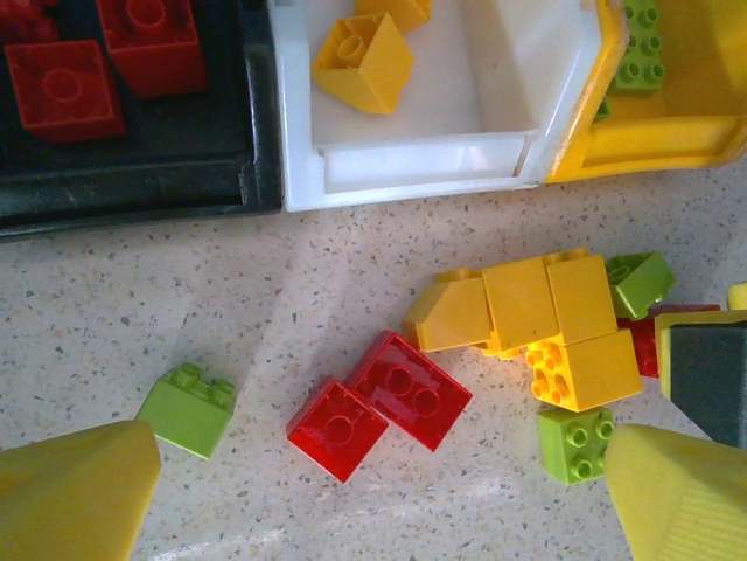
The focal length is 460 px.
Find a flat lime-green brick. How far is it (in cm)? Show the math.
Position in the image: (188, 409)
Endpoints: (152, 388), (227, 426)
Size in the image = √((227 - 152)² + (426 - 388)²) = 84 px
Real size ≈ 3.1 cm
Depth = focal length · real size / size in the image = 460 · 3.1 / 84 = 17.0 cm
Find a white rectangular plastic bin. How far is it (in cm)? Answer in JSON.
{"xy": [409, 164], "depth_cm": 18.8}
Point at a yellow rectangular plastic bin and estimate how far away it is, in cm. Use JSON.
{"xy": [654, 140], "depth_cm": 21.7}
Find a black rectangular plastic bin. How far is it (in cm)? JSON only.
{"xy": [141, 188], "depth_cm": 16.6}
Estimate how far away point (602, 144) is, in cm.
20.8
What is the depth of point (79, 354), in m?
0.19
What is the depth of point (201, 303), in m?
0.20
